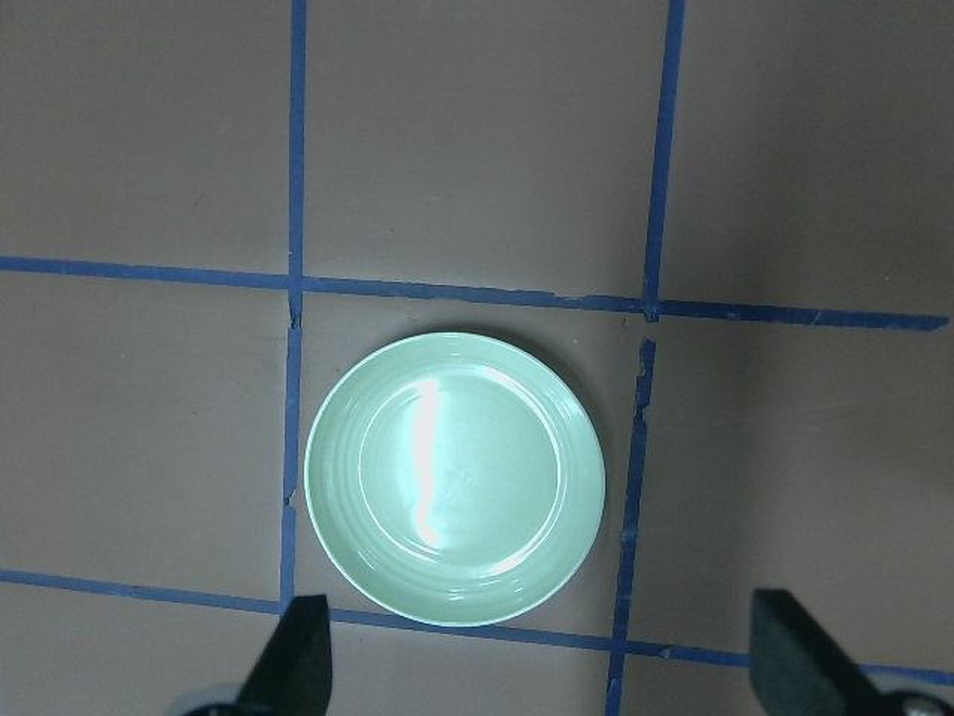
how wide the green plate is? No need to be exact. Tell me briefly.
Something like 8in.
Compute the depth of the green plate in camera coordinates. No need to be exact. Tell me briefly.
I'd say 19in.
